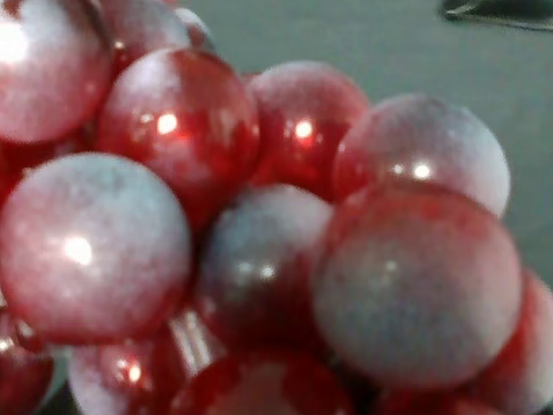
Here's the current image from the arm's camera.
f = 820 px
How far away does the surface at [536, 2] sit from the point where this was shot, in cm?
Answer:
Roughly 37.5 centimeters.
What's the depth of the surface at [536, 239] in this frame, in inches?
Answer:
Roughly 16.2 inches.
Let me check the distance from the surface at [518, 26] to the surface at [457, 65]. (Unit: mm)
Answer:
Roughly 36 millimeters.
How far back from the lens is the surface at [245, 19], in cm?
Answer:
Roughly 34.1 centimeters.
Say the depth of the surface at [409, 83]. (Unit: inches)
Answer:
Roughly 14.7 inches.
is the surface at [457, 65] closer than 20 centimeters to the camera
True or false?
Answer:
False.
